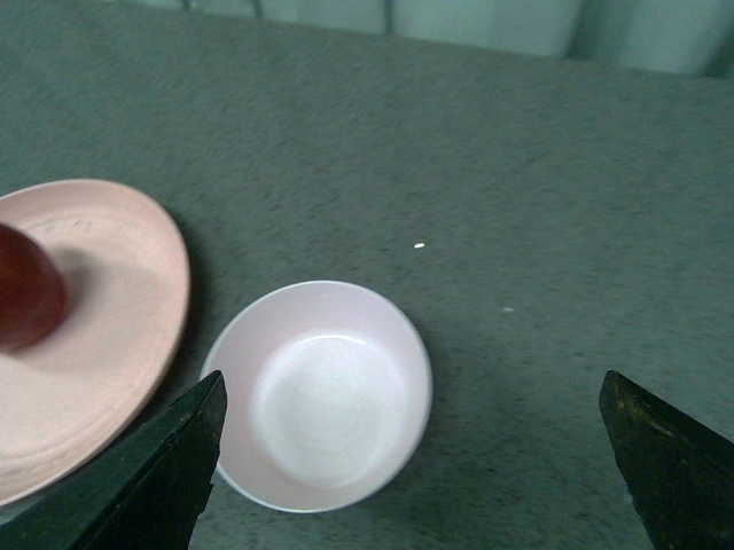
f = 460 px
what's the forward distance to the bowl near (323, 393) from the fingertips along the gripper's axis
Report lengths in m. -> approximately 0.126 metres
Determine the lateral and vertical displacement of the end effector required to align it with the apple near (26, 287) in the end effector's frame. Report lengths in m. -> left: 0.216 metres; down: 0.072 metres
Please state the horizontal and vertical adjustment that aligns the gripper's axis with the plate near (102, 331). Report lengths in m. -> left: 0.189 metres; down: 0.116 metres
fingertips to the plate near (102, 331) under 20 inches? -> yes
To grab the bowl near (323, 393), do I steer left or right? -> left
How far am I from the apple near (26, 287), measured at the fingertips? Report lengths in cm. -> approximately 27.9 centimetres
